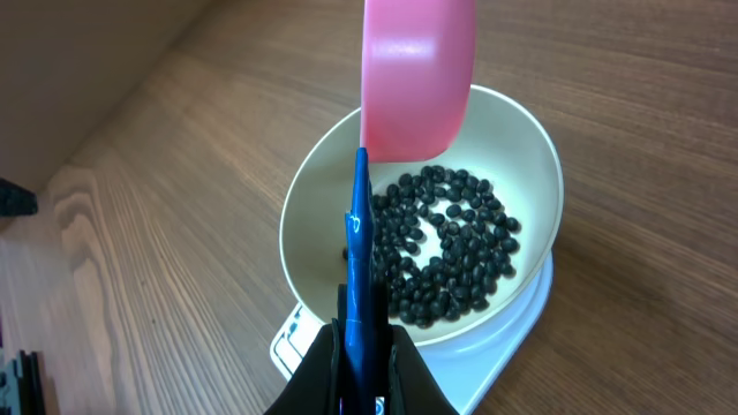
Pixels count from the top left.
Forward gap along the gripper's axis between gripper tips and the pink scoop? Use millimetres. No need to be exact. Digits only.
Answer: 51
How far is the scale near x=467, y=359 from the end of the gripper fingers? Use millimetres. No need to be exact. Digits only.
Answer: 164
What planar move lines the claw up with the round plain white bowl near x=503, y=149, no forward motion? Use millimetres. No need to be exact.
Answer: right 88 / up 5
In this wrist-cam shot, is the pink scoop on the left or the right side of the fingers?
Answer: right
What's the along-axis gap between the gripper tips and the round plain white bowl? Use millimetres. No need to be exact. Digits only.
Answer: 162
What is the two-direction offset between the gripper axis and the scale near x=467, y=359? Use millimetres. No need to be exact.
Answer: right 64 / down 113
